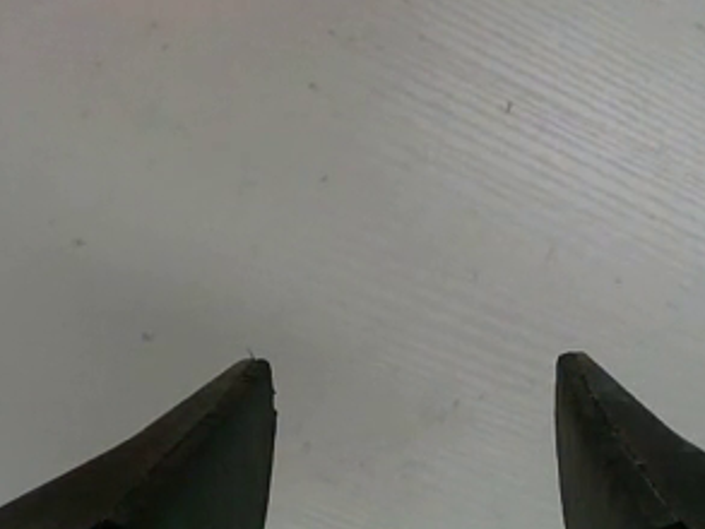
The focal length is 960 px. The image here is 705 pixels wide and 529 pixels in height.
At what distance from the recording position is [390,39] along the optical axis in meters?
0.29

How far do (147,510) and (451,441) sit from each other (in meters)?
0.22

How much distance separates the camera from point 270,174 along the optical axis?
0.29 meters

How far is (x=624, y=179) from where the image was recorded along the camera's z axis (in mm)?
292

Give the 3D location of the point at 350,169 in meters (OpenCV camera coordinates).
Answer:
(0.000, -0.029, 0.293)

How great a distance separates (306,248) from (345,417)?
0.05 m

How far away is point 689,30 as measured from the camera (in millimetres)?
288

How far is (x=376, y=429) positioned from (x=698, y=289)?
0.11m

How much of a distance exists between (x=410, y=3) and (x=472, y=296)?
9.2cm

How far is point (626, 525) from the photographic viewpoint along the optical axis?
8.6cm

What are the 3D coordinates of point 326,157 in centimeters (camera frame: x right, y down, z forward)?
(-0.8, -3.3, 29.3)

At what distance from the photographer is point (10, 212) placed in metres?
0.30

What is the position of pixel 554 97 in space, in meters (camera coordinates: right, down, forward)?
(0.063, -0.052, 0.290)

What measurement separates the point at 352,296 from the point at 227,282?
38 millimetres

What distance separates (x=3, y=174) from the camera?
0.29 metres

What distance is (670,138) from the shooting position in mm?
290

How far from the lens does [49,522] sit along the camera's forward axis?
8.8 cm

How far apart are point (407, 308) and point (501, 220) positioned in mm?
40
